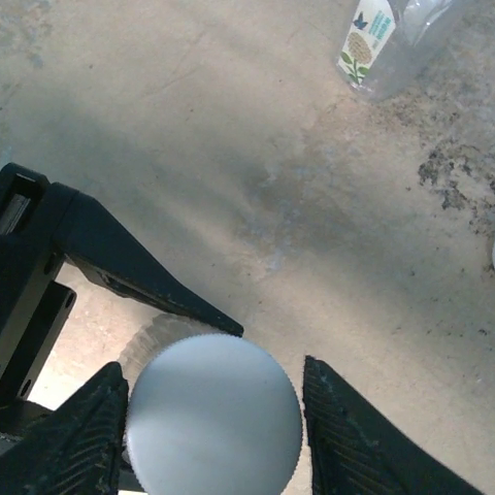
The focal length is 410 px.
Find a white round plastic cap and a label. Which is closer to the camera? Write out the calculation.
White round plastic cap: pixel (215, 413), depth ~ 9.0 cm
Label: pixel (372, 25), depth ~ 25.6 cm
Compare the depths: 9.0 < 25.6
Answer: white round plastic cap
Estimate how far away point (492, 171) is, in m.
0.306
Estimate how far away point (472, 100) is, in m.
0.318
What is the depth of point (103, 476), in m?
0.080
